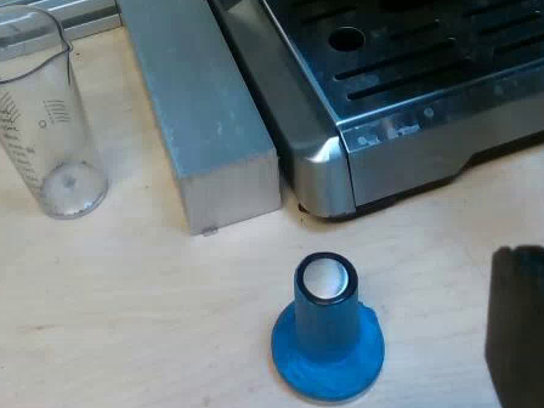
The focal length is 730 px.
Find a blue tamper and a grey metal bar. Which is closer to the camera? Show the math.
Blue tamper: at (328, 330), depth ≈ 29.8 cm
Grey metal bar: at (176, 45), depth ≈ 41.4 cm
Comparison: 29.8 < 41.4
Closer: blue tamper
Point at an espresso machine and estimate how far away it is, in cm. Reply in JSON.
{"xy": [419, 21], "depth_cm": 39.4}
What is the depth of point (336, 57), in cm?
38.4
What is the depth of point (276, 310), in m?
0.357
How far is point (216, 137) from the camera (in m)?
0.368
